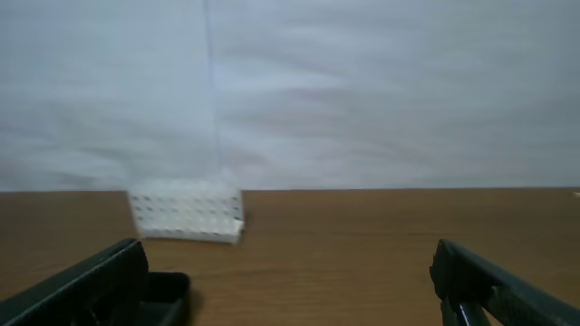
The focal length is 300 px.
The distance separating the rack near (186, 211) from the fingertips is 43 centimeters.
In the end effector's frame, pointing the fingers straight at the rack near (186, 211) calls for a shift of 17 centimeters left and 22 centimeters down.
